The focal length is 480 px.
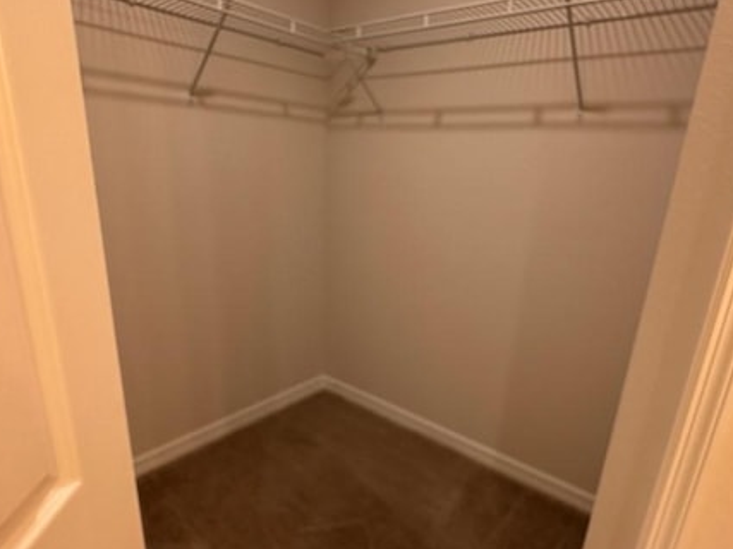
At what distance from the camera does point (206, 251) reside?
81.9 inches

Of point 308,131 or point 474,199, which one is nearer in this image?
point 474,199

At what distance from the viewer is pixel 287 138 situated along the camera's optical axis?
228 cm

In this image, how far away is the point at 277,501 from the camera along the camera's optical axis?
72.6 inches

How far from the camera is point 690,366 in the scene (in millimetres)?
571

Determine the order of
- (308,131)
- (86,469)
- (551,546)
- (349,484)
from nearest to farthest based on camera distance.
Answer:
(86,469) < (551,546) < (349,484) < (308,131)

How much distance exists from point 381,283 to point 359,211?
1.20ft

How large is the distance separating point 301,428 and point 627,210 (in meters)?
1.71

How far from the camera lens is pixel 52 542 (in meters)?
0.46

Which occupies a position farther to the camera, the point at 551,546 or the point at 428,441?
the point at 428,441

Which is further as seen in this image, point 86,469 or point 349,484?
point 349,484

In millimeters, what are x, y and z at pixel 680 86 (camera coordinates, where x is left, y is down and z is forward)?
(-947, -560, 1457)

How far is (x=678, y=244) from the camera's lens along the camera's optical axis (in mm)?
627

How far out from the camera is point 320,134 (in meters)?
2.42

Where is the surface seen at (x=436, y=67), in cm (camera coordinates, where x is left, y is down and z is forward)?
(-29, -82, 199)

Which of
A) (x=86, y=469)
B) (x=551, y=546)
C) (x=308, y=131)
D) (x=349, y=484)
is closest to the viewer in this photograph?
(x=86, y=469)

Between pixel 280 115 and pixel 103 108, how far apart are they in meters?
0.74

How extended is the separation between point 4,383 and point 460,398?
1.95 m

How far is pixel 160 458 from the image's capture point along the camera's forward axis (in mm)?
2041

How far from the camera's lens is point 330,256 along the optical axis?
8.43ft

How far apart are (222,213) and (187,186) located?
0.19 meters

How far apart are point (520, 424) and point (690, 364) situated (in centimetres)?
152

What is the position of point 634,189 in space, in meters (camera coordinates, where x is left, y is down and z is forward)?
(-0.88, -0.28, 1.58)
